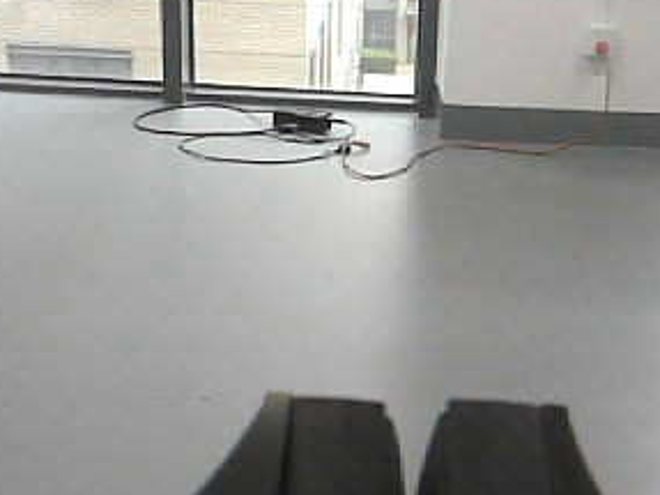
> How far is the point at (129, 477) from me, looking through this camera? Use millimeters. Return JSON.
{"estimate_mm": 1720}
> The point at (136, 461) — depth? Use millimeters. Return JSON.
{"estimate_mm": 1760}
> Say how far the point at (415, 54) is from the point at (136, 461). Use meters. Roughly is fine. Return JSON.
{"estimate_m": 2.17}
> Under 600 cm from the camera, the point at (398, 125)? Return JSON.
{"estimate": true}
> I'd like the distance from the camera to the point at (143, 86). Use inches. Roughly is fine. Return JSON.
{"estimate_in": 146}
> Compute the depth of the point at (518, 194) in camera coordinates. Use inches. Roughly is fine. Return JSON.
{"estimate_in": 115}
